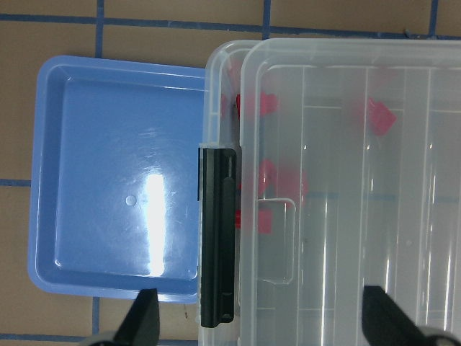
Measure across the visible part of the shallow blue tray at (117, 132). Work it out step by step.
True size ~ 33.2 cm
Edges: (111, 296), (122, 61)
Size in the image = sqrt((122 - 111)**2 + (296 - 61)**2) = 235 px
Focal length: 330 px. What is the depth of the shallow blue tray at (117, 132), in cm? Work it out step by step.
Distance = focal length * true size / size in the image = 330 * 33.2 / 235 = 46.6 cm
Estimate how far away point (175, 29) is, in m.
0.481
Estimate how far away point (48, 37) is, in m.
0.479
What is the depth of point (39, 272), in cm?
47.6
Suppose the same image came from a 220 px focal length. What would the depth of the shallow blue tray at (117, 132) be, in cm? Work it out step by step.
Distance = focal length * true size / size in the image = 220 * 33.2 / 235 = 31.1 cm
